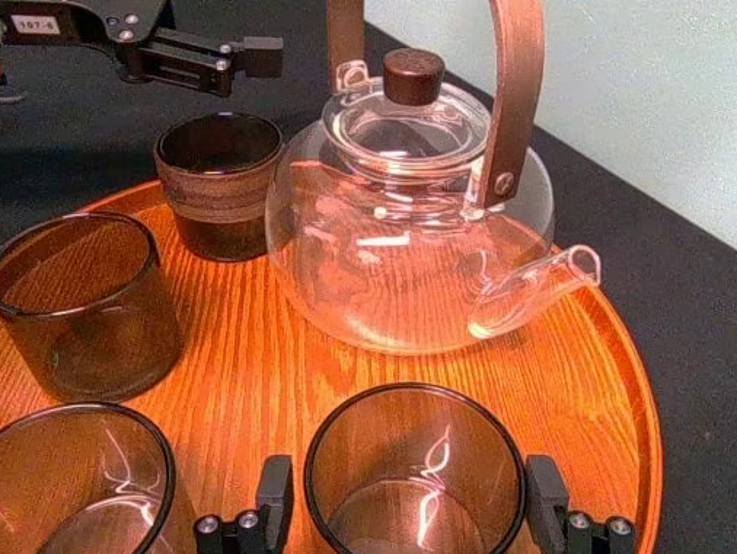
By my estimate, the point at column 80, row 88 is 51.7 cm from the camera.
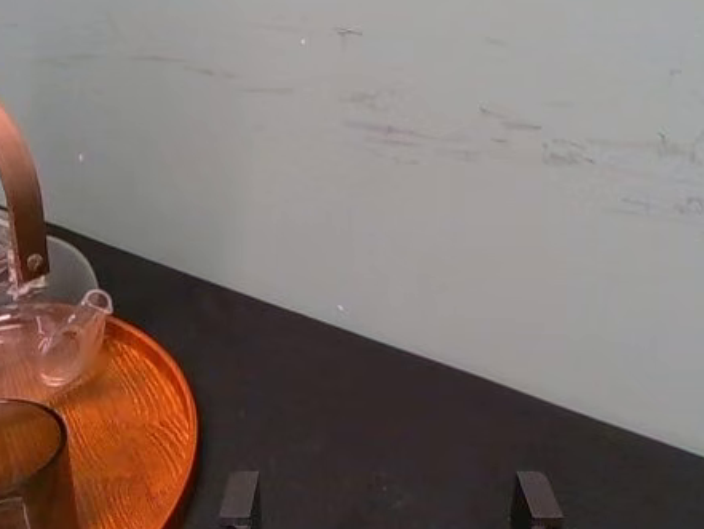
By my estimate, the point at column 494, row 355 is 44.8 cm from the camera.
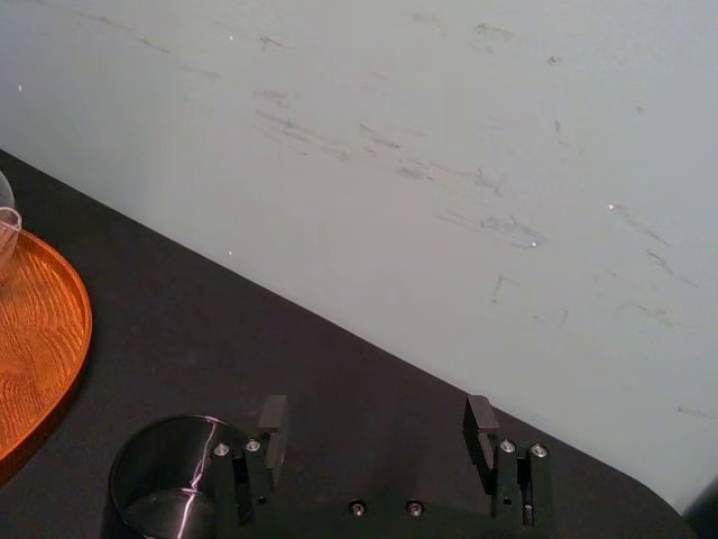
By my estimate, the point at column 385, row 335 is 42.8 cm from the camera.
